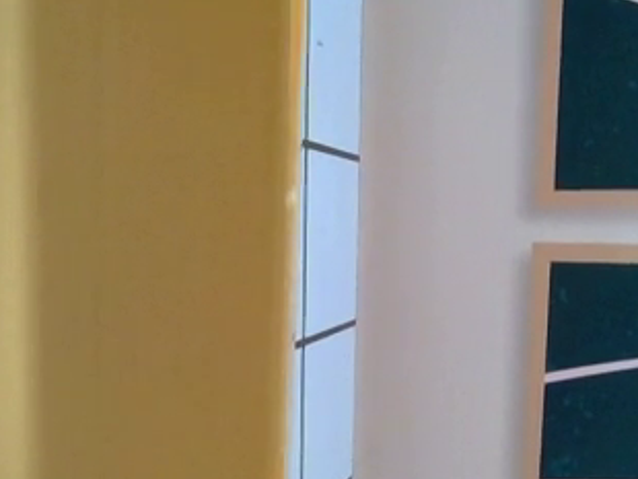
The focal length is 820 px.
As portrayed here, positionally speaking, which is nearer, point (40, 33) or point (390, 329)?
point (40, 33)

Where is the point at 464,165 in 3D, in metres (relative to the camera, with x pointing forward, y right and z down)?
(0.524, 0.090, -0.045)

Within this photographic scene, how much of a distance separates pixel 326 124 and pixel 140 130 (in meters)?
0.31

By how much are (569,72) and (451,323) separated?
0.544 ft

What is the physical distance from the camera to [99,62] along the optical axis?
0.451 feet

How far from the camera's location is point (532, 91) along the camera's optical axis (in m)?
0.51

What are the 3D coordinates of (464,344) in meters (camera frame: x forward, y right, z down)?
(0.525, 0.092, 0.068)

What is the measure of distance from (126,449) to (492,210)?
1.333 feet

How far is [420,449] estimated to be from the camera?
53.2 cm

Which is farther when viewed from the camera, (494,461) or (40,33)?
(494,461)

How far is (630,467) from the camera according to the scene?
1.633 ft

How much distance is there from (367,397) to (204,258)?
16.26 inches

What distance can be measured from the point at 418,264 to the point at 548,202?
3.41 inches

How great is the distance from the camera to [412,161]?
0.53m

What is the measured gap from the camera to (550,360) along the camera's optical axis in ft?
1.68

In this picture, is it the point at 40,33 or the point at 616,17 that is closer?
the point at 40,33

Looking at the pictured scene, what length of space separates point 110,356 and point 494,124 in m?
0.41

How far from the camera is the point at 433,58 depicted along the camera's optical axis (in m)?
0.53

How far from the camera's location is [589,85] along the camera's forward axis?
0.51 metres

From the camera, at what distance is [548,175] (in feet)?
1.68

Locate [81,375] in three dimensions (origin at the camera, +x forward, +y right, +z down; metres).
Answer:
(0.144, -0.043, 0.025)
